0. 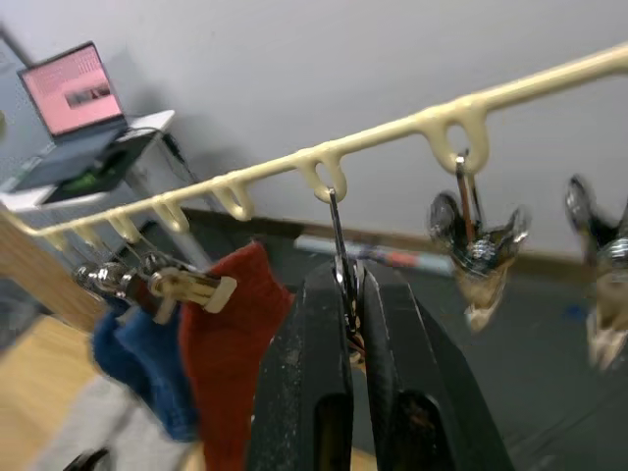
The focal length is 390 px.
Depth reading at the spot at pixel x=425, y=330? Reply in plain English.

About 7.2cm.

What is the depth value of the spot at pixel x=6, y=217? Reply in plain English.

I'd say 41.6cm.

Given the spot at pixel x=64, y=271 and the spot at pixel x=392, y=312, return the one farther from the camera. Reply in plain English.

That's the spot at pixel x=64, y=271.

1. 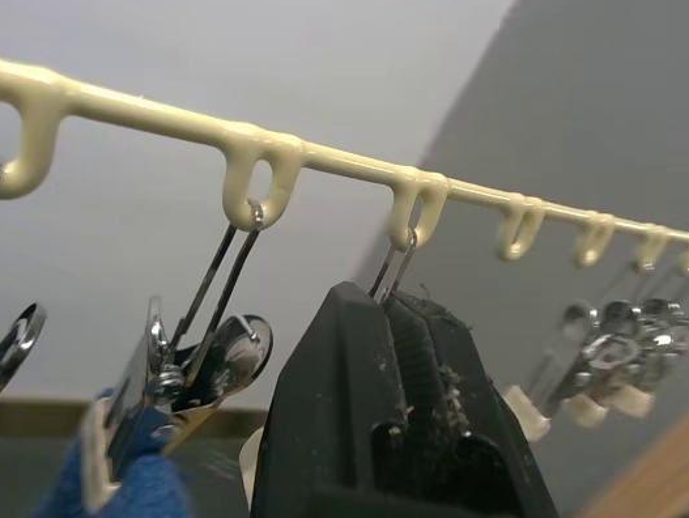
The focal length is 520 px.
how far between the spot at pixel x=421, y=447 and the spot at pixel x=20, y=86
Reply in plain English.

8.1cm

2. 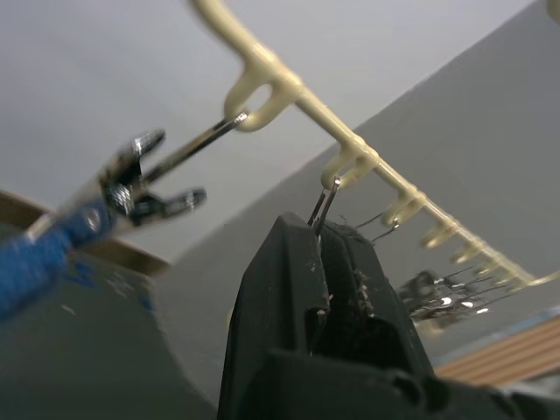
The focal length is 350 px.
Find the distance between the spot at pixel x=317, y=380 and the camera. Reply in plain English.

Roughly 4.6cm from the viewpoint.

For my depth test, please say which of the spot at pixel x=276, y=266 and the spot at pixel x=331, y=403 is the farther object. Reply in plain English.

Farther: the spot at pixel x=276, y=266

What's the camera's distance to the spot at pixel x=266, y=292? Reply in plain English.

Close to 6.9cm.

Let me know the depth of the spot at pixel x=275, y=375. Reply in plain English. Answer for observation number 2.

About 4.6cm.

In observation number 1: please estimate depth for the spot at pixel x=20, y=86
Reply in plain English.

It's roughly 8.0cm from the lens.

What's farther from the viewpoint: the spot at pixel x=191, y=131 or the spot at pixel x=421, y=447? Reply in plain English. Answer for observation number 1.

The spot at pixel x=191, y=131, by depth.

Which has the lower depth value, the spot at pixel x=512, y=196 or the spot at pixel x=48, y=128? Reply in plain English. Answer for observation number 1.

The spot at pixel x=48, y=128.

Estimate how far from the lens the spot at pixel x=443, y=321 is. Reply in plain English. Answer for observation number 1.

Approximately 8.3cm.

